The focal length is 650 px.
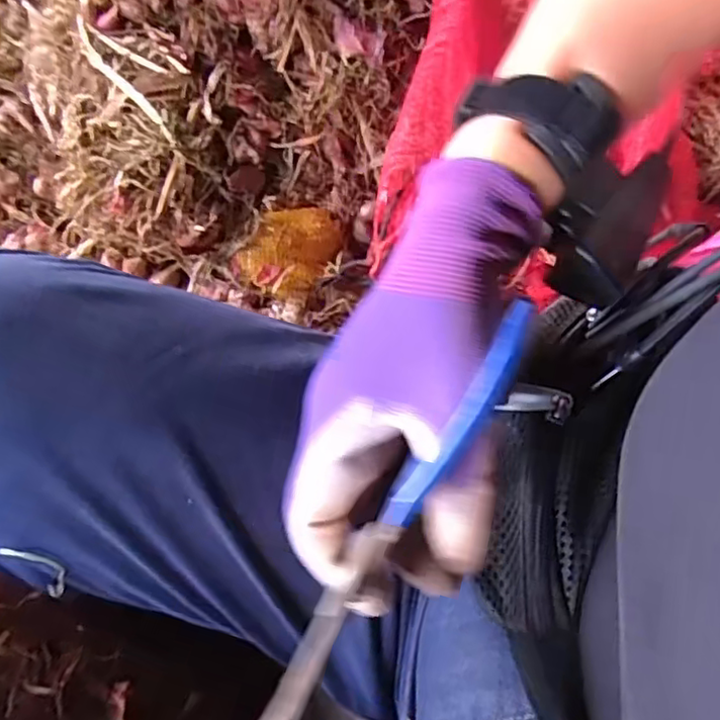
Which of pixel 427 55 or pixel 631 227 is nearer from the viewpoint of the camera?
pixel 631 227

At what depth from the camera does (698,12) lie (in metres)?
0.25

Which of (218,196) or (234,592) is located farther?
(218,196)

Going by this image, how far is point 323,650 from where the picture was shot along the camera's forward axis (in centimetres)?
21.0

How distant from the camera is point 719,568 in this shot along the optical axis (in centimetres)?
14.0

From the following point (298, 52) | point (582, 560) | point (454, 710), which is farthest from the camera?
point (298, 52)

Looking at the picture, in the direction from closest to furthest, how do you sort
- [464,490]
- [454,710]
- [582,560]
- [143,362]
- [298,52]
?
[464,490] → [582,560] → [454,710] → [143,362] → [298,52]

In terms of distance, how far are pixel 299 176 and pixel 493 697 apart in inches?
23.71

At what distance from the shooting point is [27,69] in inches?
30.00

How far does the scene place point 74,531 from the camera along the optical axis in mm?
314

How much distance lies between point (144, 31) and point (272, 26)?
0.451 ft

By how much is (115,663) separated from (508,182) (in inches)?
13.84

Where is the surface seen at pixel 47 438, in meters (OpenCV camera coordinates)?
(-0.138, 0.034, 0.288)

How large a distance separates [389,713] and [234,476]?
0.18 m

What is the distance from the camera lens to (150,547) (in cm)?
32.1

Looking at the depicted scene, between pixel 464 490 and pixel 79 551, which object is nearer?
pixel 464 490

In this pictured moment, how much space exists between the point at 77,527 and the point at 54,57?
2.053 feet

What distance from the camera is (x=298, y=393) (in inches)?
13.13

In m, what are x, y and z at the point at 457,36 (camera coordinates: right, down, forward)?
(0.095, -0.315, 0.637)

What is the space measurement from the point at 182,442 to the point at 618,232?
0.22m

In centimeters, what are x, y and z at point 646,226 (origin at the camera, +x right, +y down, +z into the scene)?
(12.5, -5.8, 28.5)

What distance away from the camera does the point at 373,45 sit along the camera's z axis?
27.66 inches

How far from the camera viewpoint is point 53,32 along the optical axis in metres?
0.73
